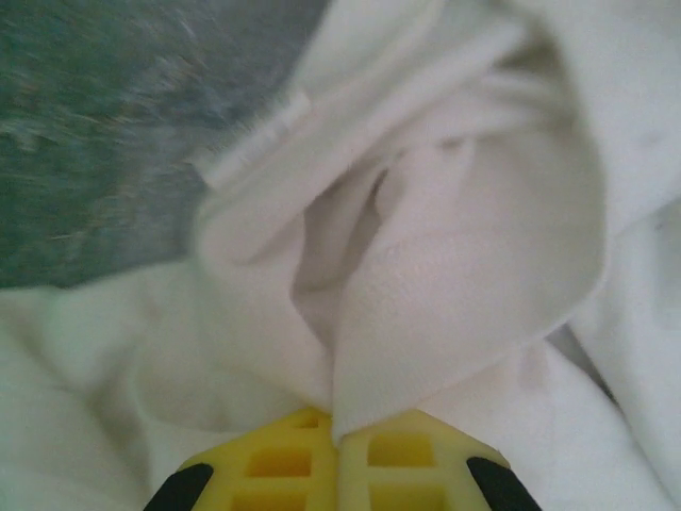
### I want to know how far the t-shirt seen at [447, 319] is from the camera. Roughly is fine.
101 millimetres

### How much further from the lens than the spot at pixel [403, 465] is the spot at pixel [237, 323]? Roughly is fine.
35 millimetres

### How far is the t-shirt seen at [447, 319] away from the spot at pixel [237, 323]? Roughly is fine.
52 millimetres

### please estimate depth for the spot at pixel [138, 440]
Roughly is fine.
115 millimetres

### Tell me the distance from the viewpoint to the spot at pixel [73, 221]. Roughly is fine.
119 millimetres

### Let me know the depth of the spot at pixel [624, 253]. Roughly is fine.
131 millimetres

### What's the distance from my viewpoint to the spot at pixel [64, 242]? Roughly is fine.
119 millimetres

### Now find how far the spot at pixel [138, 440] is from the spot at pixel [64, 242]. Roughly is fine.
60 millimetres

